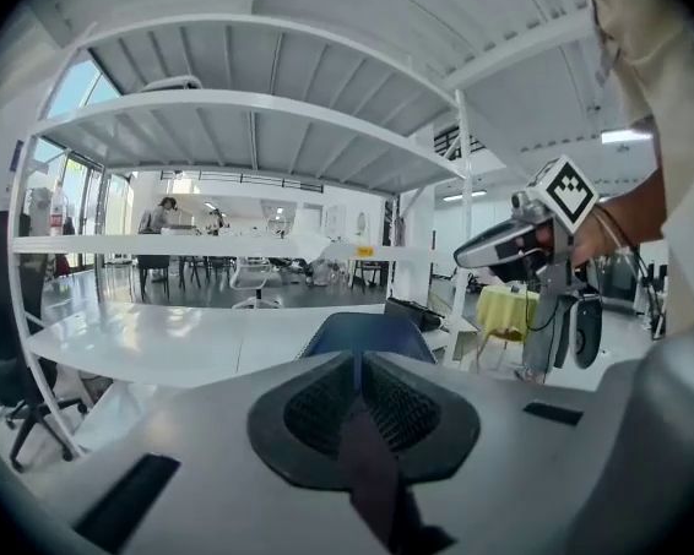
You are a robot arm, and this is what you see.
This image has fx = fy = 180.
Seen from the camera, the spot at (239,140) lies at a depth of 58.7 cm.
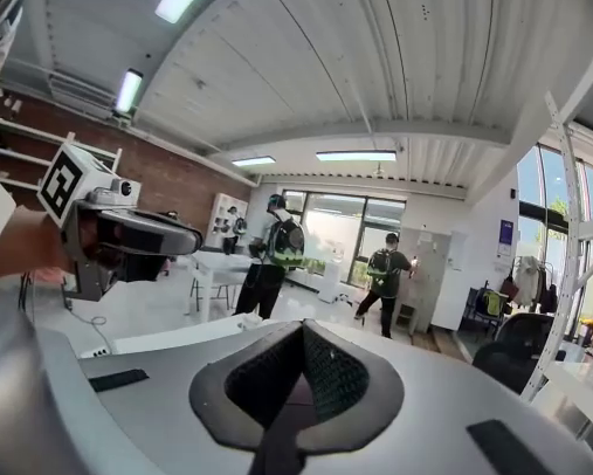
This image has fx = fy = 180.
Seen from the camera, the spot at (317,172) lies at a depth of 428.0 cm.
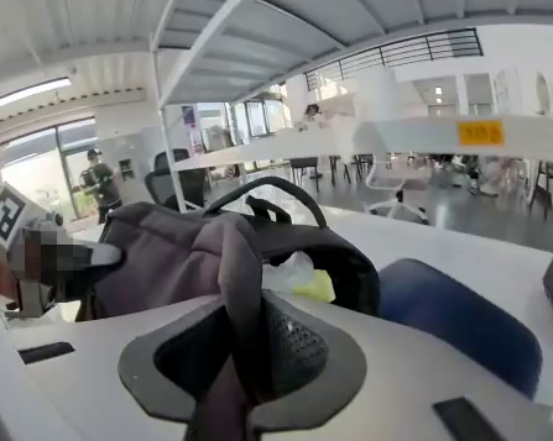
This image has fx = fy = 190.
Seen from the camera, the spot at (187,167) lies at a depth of 86.5 cm.
